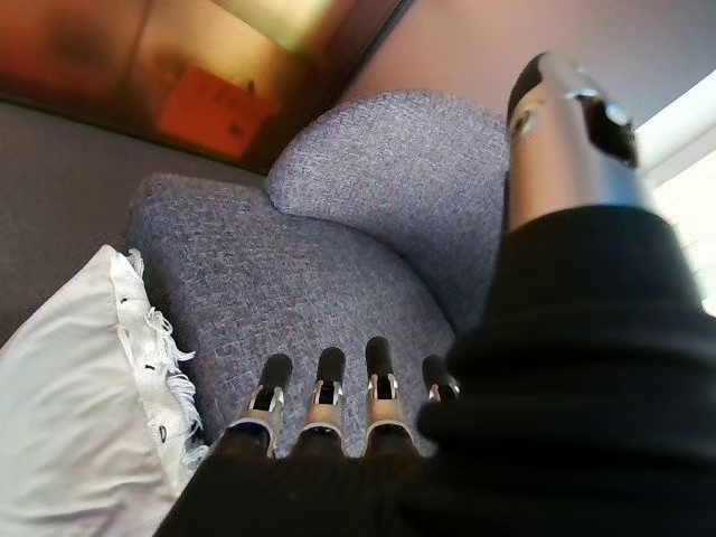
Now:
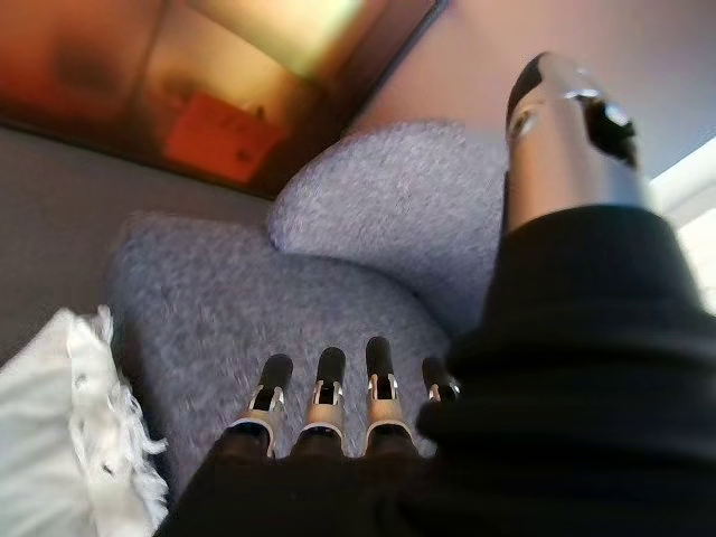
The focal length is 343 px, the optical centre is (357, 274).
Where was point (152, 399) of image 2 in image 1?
[179, 325]
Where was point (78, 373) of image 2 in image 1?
[121, 295]
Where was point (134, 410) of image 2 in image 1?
[167, 328]
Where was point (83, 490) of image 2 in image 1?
[131, 380]
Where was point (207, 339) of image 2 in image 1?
[223, 276]
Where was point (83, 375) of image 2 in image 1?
[124, 297]
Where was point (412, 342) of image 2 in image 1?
[399, 294]
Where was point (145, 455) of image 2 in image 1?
[177, 362]
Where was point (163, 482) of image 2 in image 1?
[193, 387]
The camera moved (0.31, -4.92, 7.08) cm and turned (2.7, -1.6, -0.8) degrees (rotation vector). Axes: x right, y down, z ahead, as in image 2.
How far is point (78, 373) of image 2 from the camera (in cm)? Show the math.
In image 1: (121, 295)
Lens distortion: small
Without the rotation = (121, 295) rotated by (-2.7, 1.6, 0.8) degrees = (134, 308)
Parallax in y = 308 - 373 = -65 px
Pixels from centre = 308 - 274 = 34 px
Depth = (focal length * move down - pixels from centre * move ahead) / parallax = (343 * (-4.92) - 34 * 7.08) / (-65) = (-1687.56 - 240.72) / (-65) = -1928.28 / (-65) = 29.7 cm
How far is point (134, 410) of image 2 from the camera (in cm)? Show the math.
In image 1: (167, 328)
Lens distortion: small
Without the rotation = (167, 328) rotated by (-2.7, 1.6, 0.8) degrees = (177, 341)
Parallax in y = 341 - 410 = -69 px
Pixels from centre = 341 - 274 = 67 px
Depth = (focal length * move down - pixels from centre * move ahead) / parallax = (343 * (-4.92) - 67 * 7.08) / (-69) = (-1687.56 - 474.36) / (-69) = -2161.92 / (-69) = 31.3 cm
